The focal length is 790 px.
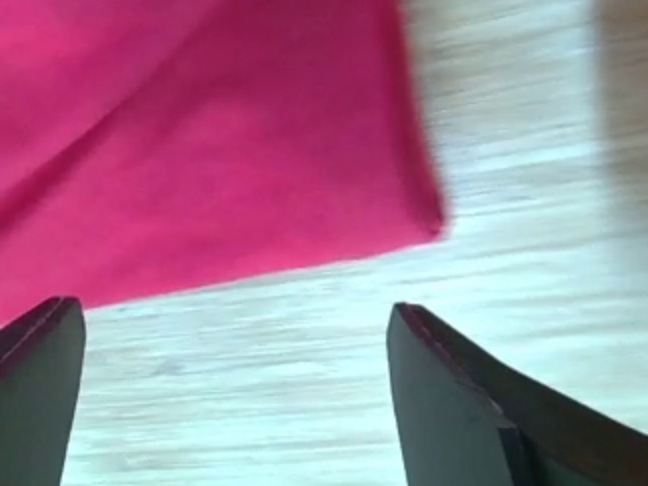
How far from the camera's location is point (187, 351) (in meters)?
0.230

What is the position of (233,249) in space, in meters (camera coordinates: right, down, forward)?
(-0.024, 0.001, 0.205)

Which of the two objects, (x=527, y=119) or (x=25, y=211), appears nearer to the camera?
(x=527, y=119)

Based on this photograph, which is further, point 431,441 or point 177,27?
point 177,27

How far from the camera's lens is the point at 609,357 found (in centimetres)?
21.4

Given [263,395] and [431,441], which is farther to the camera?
[263,395]

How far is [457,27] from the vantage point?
6.70 inches

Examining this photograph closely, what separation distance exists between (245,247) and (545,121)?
79 mm

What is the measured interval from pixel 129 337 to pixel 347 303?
0.067m

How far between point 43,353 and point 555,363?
14.7 centimetres

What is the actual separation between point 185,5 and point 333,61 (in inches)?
1.39

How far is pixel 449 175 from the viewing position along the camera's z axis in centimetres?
19.0

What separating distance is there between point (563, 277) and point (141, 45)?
0.386 feet

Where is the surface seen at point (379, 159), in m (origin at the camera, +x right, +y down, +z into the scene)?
(0.013, -0.020, 0.187)

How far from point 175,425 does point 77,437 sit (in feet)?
0.122

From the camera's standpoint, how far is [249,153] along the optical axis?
0.622 feet

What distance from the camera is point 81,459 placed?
0.263m

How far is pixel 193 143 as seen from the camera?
190 mm

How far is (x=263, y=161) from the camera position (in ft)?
0.625

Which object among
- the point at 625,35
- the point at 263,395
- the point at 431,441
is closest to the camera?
the point at 431,441

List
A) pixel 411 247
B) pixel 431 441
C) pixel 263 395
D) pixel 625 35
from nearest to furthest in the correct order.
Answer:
pixel 431 441, pixel 625 35, pixel 411 247, pixel 263 395

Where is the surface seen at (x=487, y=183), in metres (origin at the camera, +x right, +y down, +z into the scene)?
(0.038, -0.014, 0.190)

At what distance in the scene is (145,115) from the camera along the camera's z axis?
18.7cm
